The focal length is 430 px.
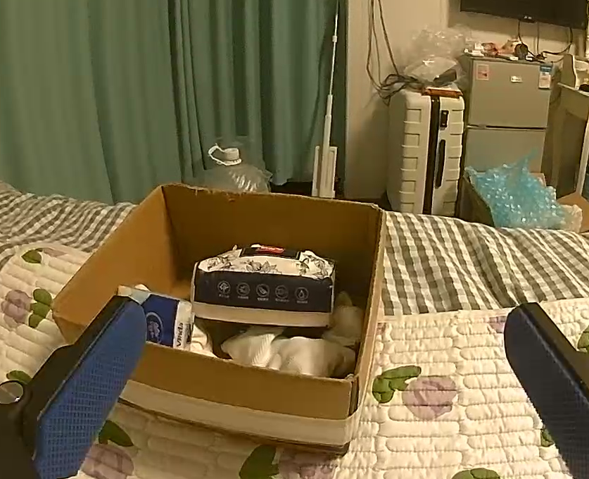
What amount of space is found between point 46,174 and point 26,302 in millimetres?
993

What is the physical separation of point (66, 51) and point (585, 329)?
5.038 ft

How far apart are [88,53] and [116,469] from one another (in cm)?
146.9

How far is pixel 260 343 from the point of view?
0.342 m

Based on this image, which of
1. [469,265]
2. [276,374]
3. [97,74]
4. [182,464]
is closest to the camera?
[276,374]

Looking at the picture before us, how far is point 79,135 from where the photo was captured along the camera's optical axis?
4.526ft

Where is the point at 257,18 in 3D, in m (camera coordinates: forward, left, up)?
(1.989, 0.204, 1.105)

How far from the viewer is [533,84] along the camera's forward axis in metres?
1.589

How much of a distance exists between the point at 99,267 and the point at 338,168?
6.639ft

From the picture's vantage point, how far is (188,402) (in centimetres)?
27.9

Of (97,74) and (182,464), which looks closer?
(182,464)

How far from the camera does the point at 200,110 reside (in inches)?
86.94

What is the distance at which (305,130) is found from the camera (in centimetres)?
223.7

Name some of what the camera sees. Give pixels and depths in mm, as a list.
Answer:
- open cardboard box (250, 391): 255 mm
- small fridge (507, 120): 1666 mm
- flowered quilt (469, 444): 294 mm
- blue-and-white pack (171, 324): 321 mm
- white suitcase (426, 151): 1747 mm
- dark blue tissue pack (264, 285): 343 mm

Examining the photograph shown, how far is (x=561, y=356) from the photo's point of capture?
0.079 metres

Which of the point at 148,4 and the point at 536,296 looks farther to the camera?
the point at 148,4

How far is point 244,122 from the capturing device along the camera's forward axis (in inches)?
88.32

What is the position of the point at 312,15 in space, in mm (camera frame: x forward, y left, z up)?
(1954, -80, 1105)
